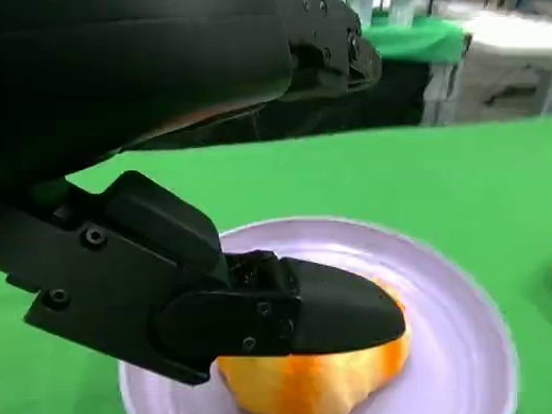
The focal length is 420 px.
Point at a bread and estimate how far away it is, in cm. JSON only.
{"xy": [296, 390], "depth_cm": 17.6}
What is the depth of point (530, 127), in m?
0.59
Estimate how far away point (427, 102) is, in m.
0.87
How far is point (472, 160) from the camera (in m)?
0.48
